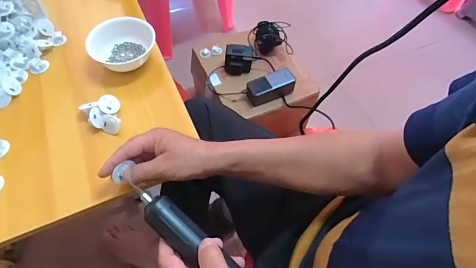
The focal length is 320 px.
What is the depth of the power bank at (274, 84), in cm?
87.3
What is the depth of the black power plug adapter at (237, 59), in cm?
91.4
